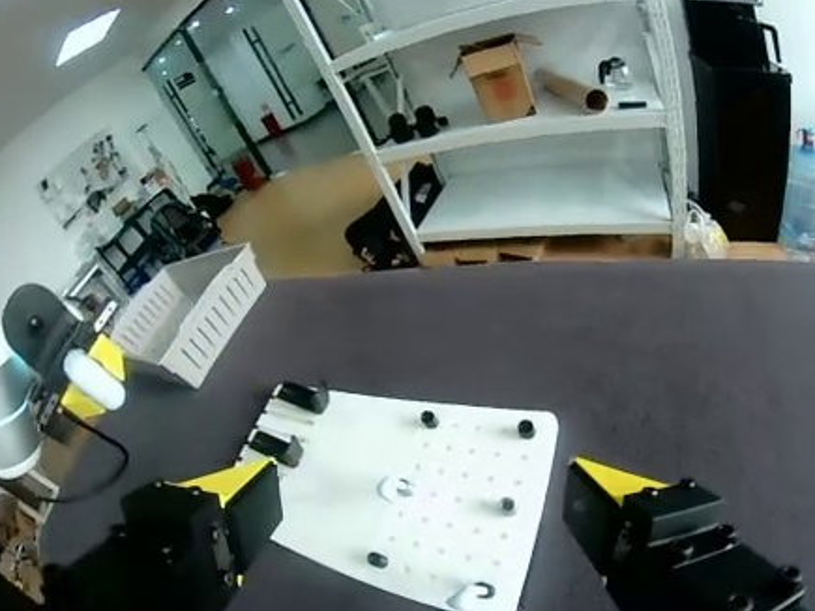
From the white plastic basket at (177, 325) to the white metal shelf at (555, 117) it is 121.8 cm.
